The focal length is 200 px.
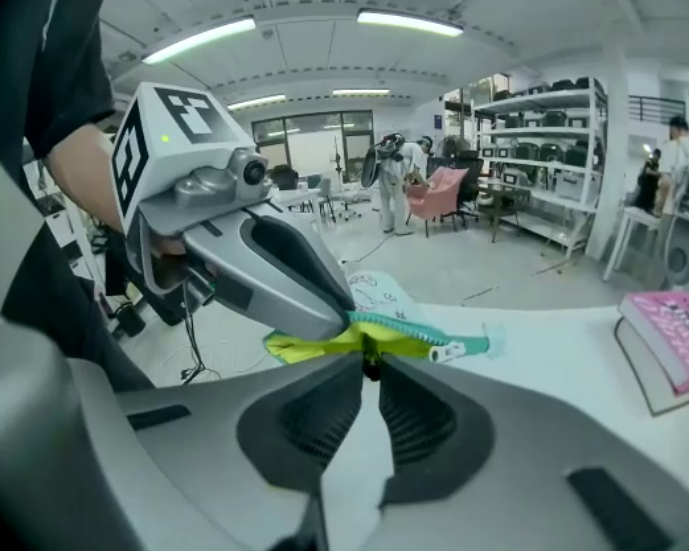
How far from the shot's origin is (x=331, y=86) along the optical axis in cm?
322.7

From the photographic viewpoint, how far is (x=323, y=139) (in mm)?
4440

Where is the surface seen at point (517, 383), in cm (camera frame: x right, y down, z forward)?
(19.6, 13.3, 16.9)

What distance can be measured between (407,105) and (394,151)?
3.966 meters

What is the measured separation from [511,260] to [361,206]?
3.153m

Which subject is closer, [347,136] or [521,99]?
[521,99]

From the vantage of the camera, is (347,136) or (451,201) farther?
(347,136)

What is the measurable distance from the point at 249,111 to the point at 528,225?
629.8 cm

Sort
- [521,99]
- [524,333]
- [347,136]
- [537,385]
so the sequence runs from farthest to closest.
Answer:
[347,136] → [521,99] → [524,333] → [537,385]

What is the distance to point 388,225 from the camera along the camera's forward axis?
2.640 meters

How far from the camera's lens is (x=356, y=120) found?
4.266m

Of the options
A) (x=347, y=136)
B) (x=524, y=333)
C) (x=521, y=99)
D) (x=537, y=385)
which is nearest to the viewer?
(x=537, y=385)

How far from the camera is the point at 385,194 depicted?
2.387 m

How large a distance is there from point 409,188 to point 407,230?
58.3cm

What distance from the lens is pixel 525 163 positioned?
1659 mm

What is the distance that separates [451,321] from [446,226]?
2819 millimetres

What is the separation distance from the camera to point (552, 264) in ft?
4.669

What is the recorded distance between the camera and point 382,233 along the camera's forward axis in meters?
2.713

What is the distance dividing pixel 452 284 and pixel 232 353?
1.792 m

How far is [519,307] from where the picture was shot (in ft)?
3.791

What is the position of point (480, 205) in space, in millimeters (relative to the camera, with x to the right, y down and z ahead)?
(2044, -1047, 2490)

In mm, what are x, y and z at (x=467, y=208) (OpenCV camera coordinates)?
(1937, -1060, 2698)

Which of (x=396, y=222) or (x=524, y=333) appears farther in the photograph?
(x=396, y=222)
